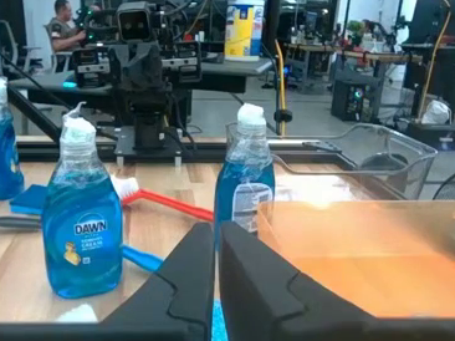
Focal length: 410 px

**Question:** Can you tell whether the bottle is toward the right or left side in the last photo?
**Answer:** left

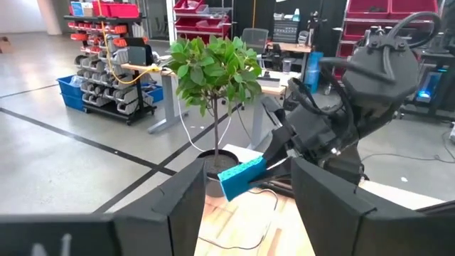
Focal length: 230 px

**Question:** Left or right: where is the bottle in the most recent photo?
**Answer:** right

